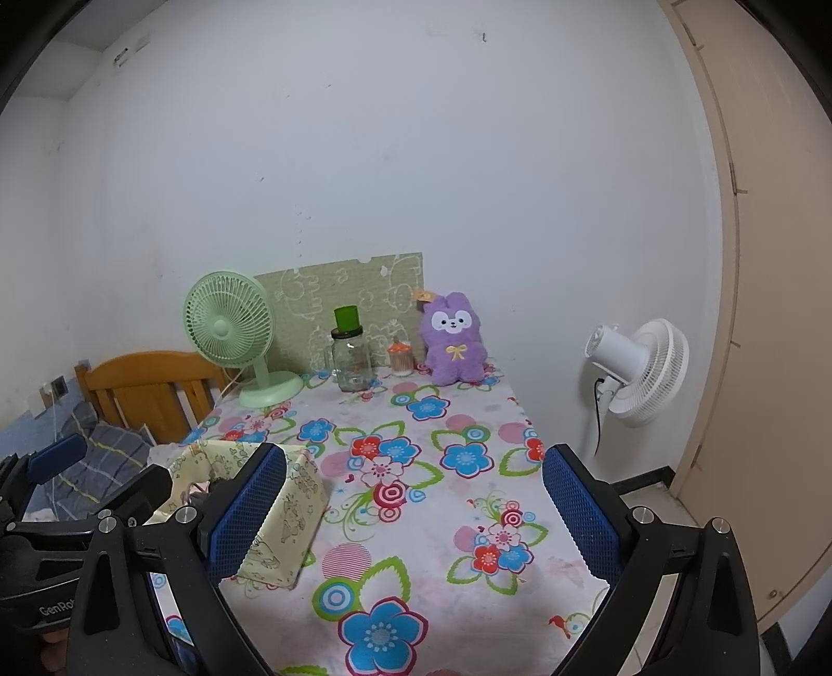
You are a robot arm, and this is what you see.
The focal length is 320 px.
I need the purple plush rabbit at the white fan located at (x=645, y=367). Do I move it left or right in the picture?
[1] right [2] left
1
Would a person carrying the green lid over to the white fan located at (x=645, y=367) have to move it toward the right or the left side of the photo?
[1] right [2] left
1
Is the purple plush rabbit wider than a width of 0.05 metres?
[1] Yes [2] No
1
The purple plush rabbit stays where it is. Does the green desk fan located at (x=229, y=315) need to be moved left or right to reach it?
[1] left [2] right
2
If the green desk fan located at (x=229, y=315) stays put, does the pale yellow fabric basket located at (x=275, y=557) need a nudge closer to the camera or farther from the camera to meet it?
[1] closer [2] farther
2
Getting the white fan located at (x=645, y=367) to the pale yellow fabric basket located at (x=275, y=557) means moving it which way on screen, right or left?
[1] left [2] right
1
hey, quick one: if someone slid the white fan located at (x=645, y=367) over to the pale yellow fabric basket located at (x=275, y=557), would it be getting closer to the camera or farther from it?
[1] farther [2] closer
2
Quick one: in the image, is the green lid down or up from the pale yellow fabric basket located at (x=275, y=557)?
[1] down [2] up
2
